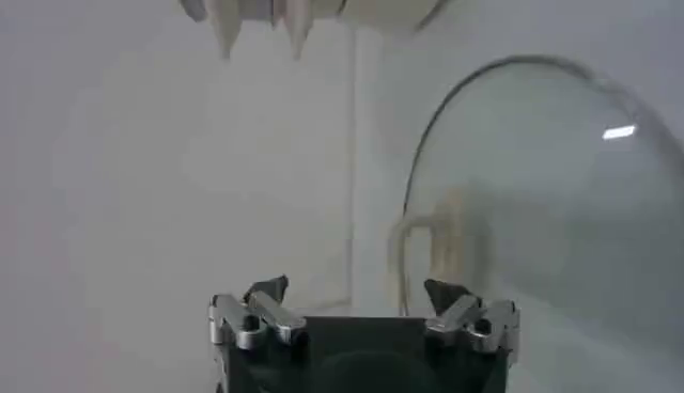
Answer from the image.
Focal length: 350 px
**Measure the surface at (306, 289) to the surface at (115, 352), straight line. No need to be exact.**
335 mm

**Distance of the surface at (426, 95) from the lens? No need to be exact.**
331 mm

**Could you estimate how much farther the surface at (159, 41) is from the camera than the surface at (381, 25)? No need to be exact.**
242 mm

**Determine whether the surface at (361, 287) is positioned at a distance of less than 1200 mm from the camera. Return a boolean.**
true

